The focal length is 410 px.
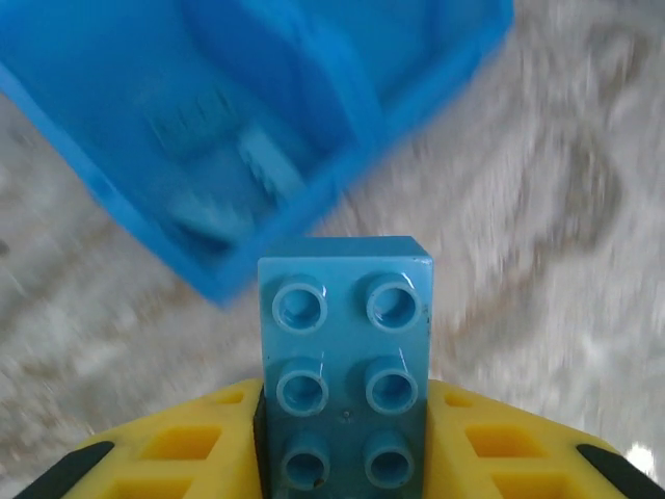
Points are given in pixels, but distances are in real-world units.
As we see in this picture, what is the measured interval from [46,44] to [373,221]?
0.274 metres

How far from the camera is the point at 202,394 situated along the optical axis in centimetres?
28.3

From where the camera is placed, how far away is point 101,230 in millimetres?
328

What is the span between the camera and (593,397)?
0.271 meters

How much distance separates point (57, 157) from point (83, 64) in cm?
8.5

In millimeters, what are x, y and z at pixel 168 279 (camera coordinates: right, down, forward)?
(-130, 22, 312)

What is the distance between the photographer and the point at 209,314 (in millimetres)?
302

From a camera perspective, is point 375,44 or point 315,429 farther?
point 375,44

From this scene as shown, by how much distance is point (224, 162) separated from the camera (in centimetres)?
33.7

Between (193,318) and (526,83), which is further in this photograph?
(526,83)

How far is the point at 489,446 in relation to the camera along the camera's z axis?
0.229 ft

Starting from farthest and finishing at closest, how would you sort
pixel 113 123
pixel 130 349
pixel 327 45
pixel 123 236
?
pixel 113 123 > pixel 123 236 > pixel 130 349 > pixel 327 45

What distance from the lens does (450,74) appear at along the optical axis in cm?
29.4

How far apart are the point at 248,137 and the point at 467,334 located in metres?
0.216

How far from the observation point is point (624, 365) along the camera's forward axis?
0.277 meters

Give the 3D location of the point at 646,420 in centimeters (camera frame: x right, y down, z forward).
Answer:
(20.4, 11.2, 26.5)

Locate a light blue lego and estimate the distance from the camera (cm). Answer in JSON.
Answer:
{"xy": [345, 333], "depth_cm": 7.5}

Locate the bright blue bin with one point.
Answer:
[261, 125]

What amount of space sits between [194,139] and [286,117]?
76 mm
